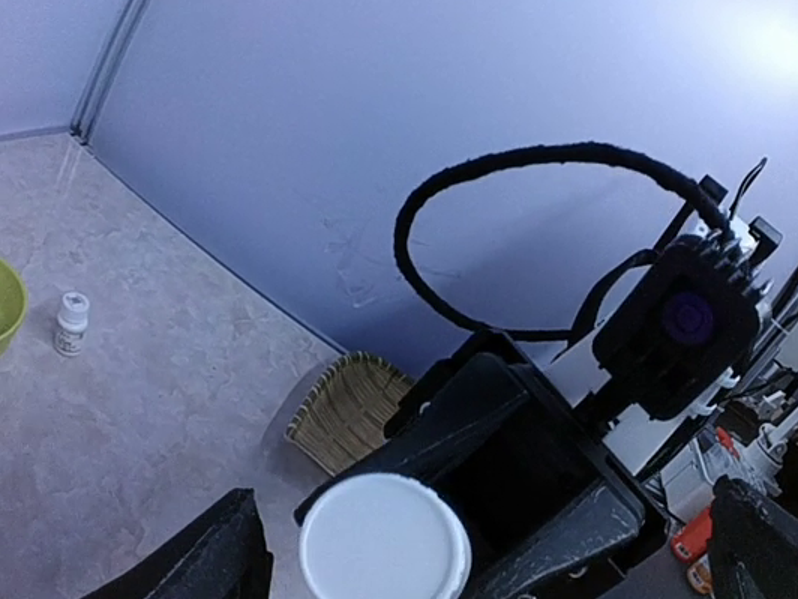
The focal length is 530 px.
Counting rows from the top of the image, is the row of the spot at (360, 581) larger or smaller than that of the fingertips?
Larger
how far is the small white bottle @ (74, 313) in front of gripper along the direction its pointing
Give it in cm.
Roughly 22.8cm
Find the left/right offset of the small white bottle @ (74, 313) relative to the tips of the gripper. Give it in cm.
Left: 33.2cm
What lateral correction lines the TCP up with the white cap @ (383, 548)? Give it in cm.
Left: 1.8cm
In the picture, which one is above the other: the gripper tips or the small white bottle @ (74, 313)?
The small white bottle @ (74, 313)
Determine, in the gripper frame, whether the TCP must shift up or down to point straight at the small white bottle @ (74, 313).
Down
